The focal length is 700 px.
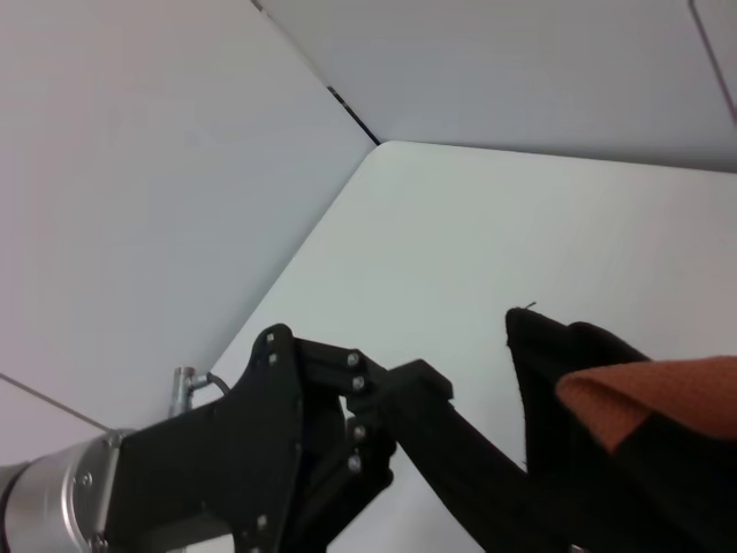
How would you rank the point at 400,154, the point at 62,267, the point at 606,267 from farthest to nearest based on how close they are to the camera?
1. the point at 400,154
2. the point at 62,267
3. the point at 606,267

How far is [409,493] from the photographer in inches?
19.15

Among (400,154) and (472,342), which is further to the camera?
(400,154)

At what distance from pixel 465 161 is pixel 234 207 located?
0.764ft

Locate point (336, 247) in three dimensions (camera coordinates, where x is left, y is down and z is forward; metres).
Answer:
(0.040, -0.032, 0.702)

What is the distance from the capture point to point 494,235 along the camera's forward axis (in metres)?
0.566

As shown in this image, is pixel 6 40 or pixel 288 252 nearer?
pixel 6 40

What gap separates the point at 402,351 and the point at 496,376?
9.3 cm

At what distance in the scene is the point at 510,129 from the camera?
2.021 feet

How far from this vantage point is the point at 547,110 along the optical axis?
556mm

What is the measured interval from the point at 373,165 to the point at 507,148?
0.540 ft

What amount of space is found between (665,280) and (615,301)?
0.033 meters

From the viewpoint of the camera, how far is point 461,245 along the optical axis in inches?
23.02

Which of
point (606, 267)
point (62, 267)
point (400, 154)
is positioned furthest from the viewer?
point (400, 154)

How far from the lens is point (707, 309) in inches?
16.51

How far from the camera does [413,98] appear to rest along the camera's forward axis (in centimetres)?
66.7

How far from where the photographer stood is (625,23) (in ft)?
1.399

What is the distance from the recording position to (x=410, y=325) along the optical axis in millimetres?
564

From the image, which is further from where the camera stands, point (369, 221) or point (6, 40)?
point (369, 221)

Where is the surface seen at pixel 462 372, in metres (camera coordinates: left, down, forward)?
(-0.062, 0.068, 0.501)

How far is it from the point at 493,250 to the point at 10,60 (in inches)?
15.76

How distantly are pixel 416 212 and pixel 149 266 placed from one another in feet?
0.832

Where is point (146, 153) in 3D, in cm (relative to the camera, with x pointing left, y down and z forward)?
(20.4, -11.1, 62.4)
